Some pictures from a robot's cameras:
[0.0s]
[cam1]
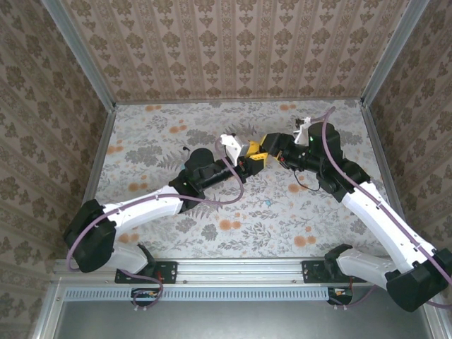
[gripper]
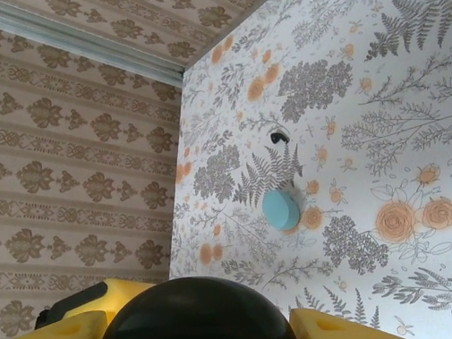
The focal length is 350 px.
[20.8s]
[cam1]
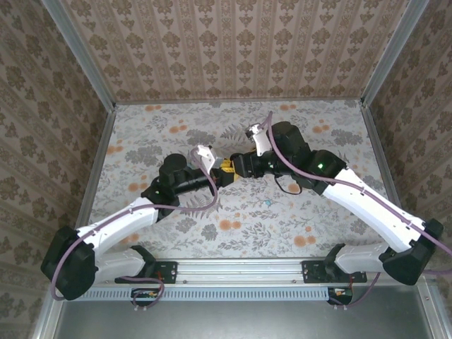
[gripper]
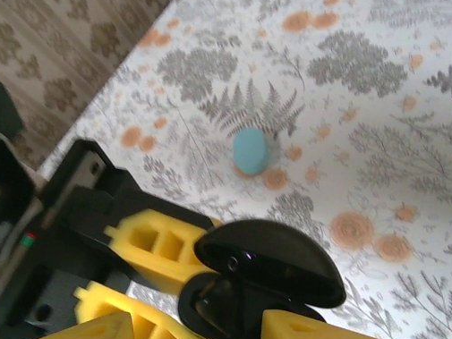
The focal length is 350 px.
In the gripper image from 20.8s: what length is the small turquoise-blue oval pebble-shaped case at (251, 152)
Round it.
6 cm, roughly.
